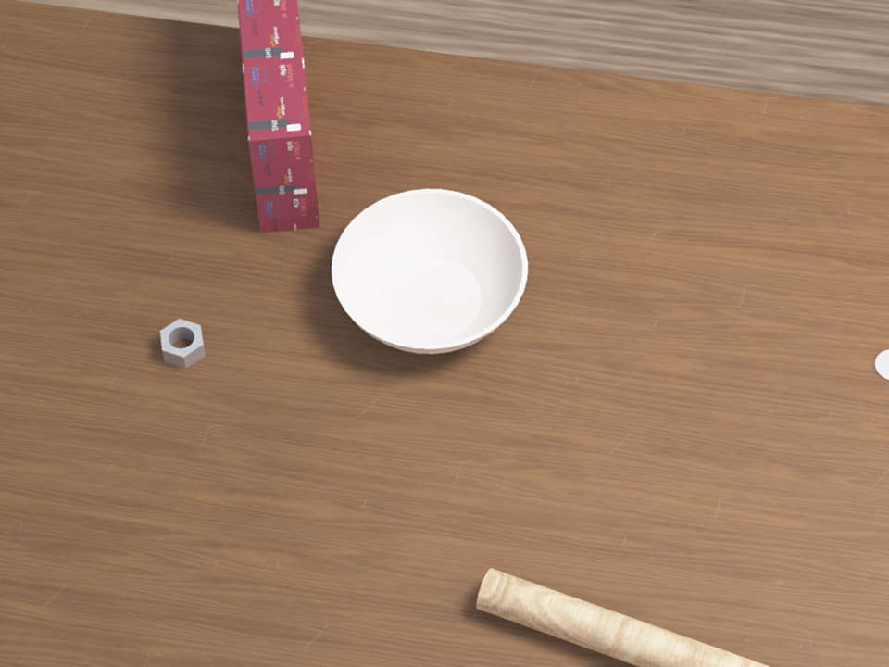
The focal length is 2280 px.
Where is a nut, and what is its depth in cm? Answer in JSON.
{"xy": [178, 333], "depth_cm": 144.9}
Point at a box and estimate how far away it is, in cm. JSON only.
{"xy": [278, 115], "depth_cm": 142.9}
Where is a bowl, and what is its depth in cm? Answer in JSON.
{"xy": [430, 270], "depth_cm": 147.8}
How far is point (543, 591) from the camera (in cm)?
132.5
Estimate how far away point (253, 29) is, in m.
1.469
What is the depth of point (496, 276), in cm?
146.3
